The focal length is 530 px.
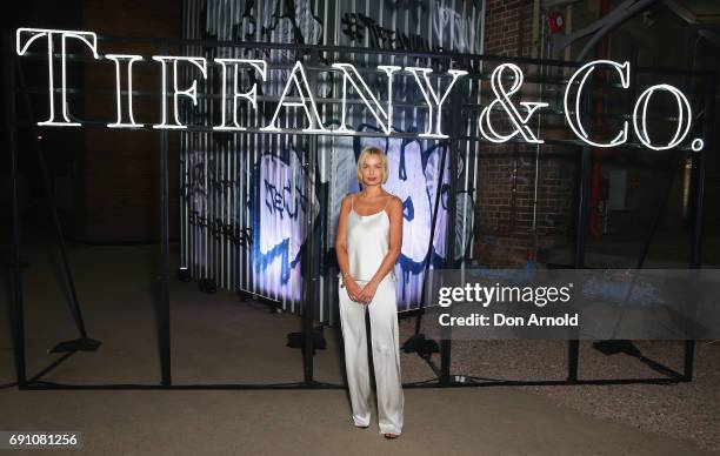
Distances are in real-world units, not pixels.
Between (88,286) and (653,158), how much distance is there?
10.2 m

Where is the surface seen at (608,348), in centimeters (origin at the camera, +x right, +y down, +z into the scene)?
(270, 131, 575)

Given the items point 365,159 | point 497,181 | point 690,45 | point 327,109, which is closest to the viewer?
point 365,159

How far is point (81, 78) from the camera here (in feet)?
43.5

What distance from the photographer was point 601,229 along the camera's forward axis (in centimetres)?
846

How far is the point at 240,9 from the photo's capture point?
26.3ft

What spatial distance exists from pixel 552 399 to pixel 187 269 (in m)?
6.80

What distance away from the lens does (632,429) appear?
398cm

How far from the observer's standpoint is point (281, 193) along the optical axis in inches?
282

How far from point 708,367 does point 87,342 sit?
6.40m

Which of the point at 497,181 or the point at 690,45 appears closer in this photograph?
the point at 497,181

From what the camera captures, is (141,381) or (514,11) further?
(514,11)

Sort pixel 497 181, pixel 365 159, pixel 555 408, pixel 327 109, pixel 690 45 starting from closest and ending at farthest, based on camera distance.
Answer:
pixel 365 159 → pixel 555 408 → pixel 327 109 → pixel 497 181 → pixel 690 45

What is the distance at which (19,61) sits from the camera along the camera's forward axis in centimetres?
423

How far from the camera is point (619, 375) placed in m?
5.14

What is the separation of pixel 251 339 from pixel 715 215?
35.1 ft

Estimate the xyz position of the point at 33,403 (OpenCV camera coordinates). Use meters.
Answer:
(-2.58, 1.39, 4.20)

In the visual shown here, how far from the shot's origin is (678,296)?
621 cm

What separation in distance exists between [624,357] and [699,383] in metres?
0.78

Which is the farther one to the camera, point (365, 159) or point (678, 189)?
point (678, 189)

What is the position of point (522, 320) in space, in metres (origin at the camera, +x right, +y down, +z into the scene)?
(2.07, 1.18, 6.75)

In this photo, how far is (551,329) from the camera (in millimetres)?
6555

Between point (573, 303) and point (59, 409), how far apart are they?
19.2ft
